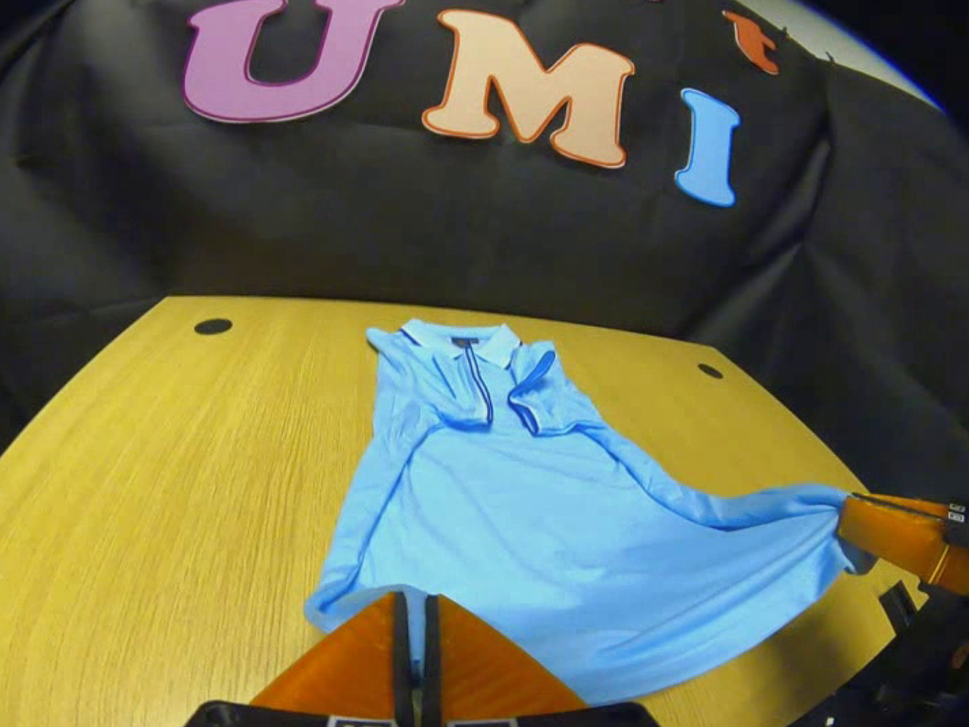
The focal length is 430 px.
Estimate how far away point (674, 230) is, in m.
0.600
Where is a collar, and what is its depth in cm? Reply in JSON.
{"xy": [432, 338], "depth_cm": 54.9}
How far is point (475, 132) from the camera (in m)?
0.479
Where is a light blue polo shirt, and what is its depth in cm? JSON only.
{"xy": [511, 515], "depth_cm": 32.3}
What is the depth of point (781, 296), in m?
0.674
